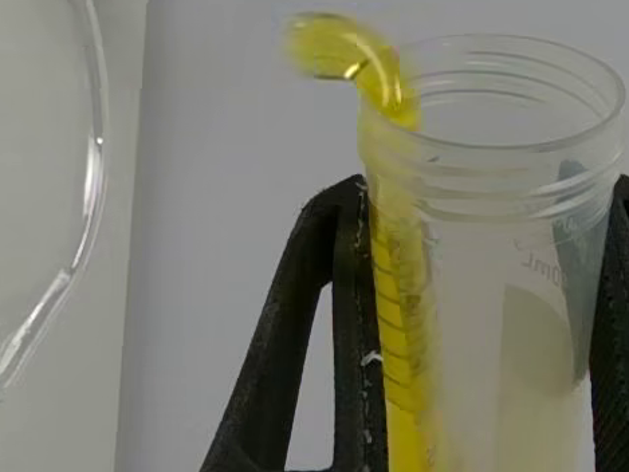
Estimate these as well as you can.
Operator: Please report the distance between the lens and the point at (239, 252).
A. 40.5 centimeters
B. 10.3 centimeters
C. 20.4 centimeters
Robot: A. 40.5 centimeters
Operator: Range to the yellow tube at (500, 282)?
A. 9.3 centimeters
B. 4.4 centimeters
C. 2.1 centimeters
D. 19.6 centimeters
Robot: A. 9.3 centimeters
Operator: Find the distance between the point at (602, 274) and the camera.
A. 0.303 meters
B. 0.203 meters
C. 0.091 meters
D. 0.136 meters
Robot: C. 0.091 meters
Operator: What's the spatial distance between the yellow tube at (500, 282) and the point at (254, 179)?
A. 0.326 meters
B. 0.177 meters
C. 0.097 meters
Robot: A. 0.326 meters
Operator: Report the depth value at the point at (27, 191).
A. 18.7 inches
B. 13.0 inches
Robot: B. 13.0 inches
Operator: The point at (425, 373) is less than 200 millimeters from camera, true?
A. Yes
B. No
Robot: A. Yes
